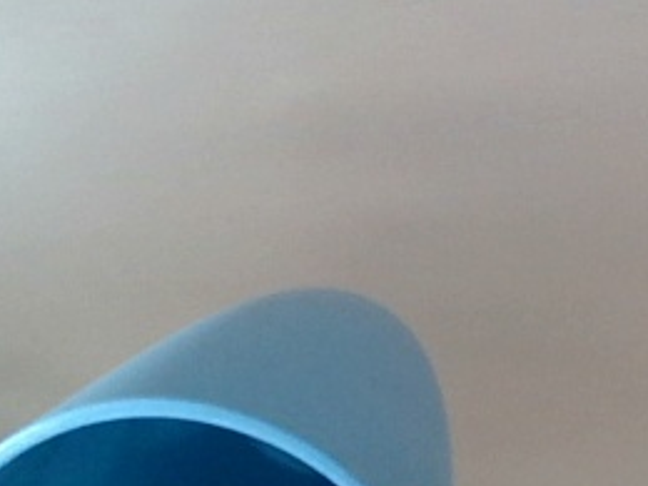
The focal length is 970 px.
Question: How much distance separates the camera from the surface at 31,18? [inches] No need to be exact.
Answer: 25 inches

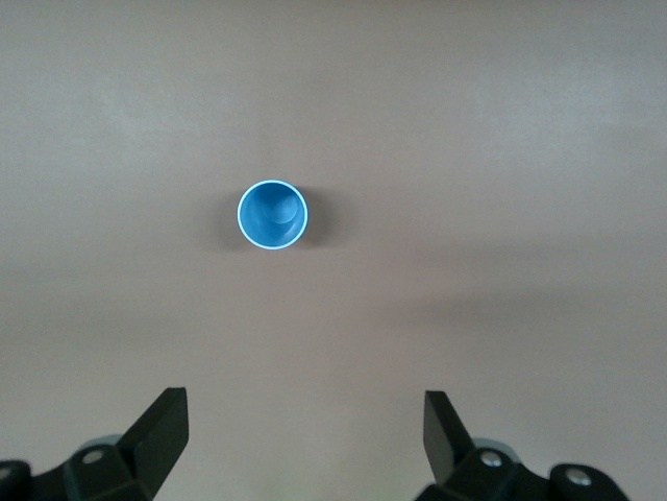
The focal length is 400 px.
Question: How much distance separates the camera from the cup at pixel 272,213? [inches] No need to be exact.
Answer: 22 inches

